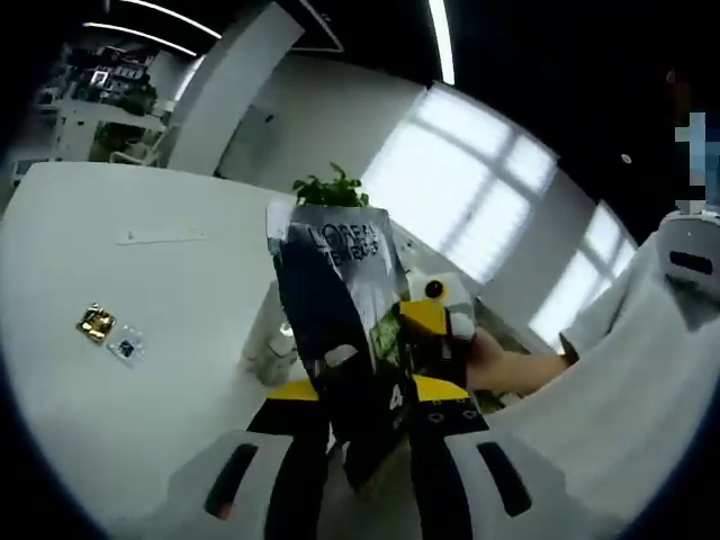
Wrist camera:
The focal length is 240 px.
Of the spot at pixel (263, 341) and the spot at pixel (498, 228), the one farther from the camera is the spot at pixel (498, 228).
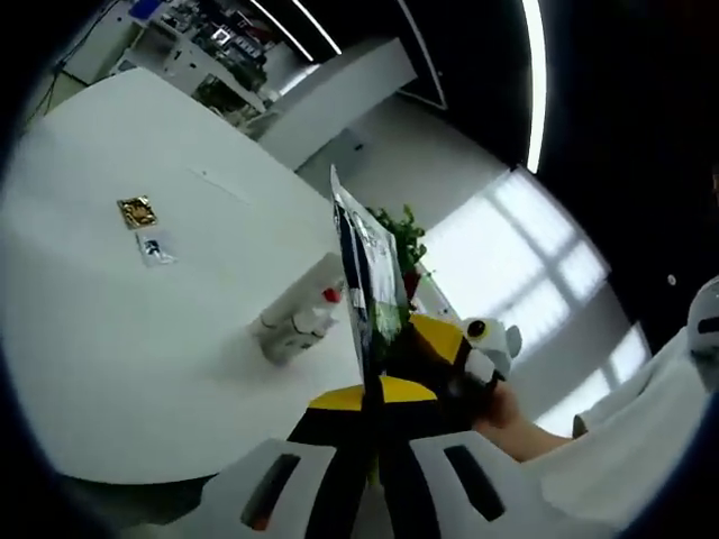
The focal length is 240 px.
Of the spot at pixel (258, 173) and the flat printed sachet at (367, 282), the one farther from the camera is the spot at pixel (258, 173).
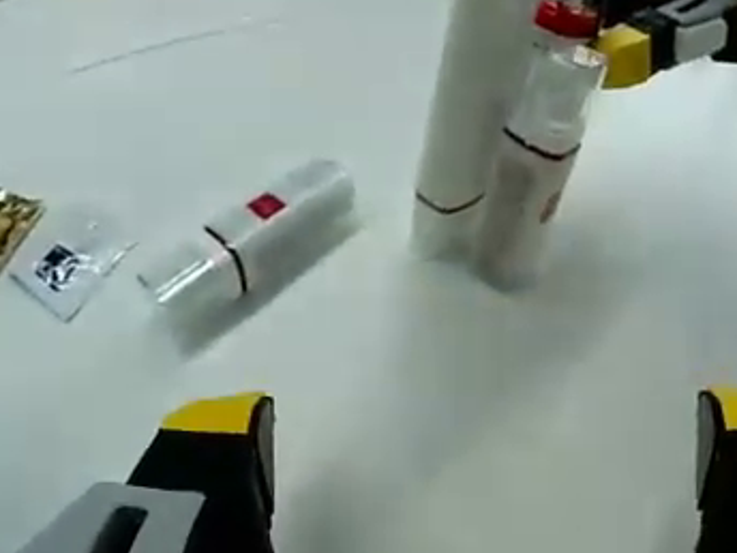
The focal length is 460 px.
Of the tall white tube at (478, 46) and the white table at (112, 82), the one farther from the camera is the white table.
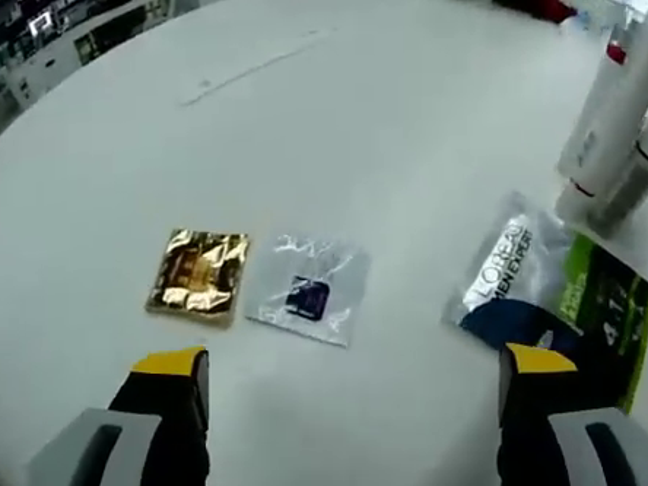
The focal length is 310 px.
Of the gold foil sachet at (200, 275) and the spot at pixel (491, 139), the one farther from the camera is the spot at pixel (491, 139).
